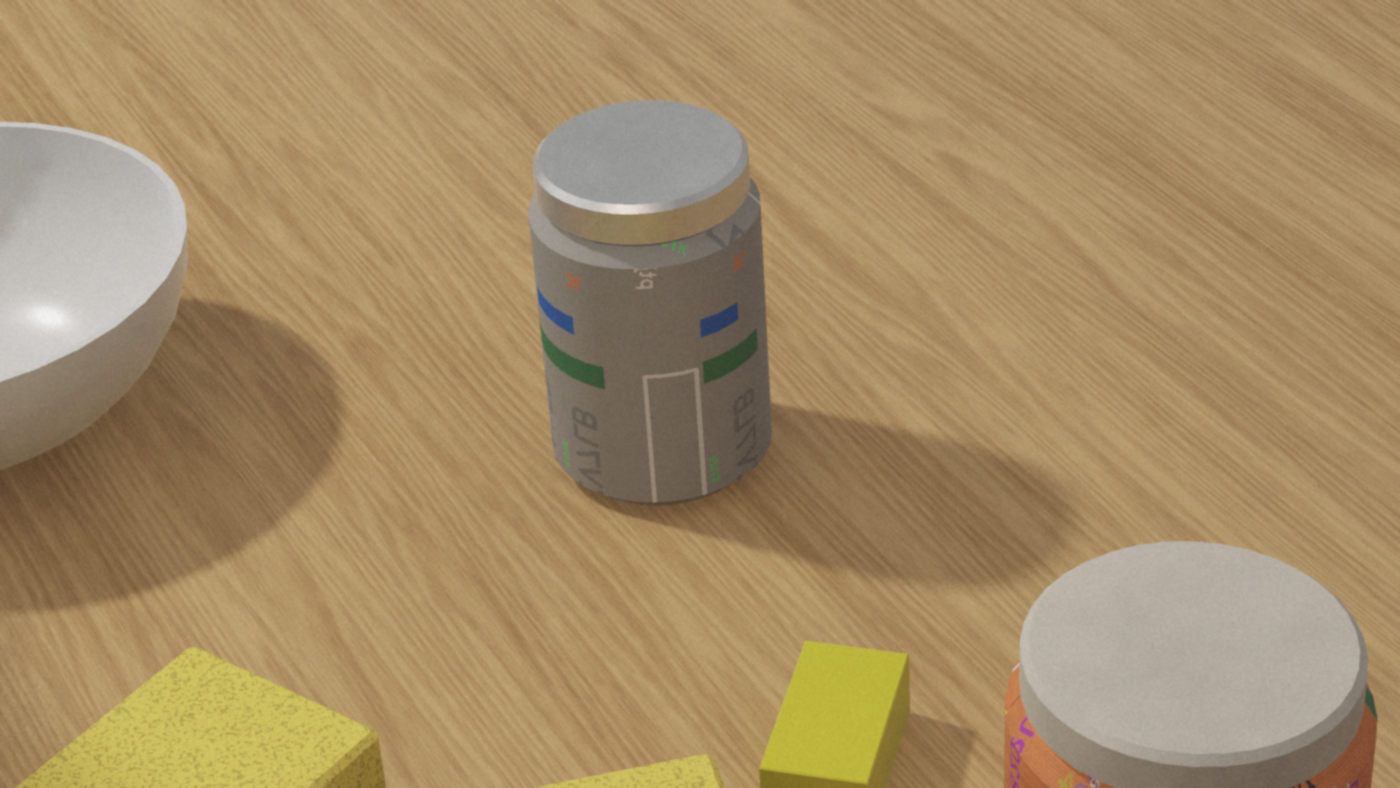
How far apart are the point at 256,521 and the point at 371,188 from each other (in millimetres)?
208

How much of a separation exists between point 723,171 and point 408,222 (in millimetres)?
238

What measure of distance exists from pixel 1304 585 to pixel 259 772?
0.294 meters

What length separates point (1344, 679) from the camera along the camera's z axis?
2.165ft

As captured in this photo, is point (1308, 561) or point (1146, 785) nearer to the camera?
point (1146, 785)

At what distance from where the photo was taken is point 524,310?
105.2 cm

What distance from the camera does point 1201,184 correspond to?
3.598 feet

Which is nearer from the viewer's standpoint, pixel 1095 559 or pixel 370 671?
pixel 1095 559

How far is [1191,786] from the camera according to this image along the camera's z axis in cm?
64.6

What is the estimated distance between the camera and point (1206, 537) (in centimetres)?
92.5

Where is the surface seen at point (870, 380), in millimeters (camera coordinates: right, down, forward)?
(59, -5, 1005)

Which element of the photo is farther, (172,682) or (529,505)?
(529,505)

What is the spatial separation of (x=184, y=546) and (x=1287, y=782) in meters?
0.425

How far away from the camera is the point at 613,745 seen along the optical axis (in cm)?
86.1

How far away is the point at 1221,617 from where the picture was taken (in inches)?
26.76

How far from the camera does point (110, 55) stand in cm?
122.8

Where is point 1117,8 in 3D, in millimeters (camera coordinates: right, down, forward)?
(173, -160, 1213)
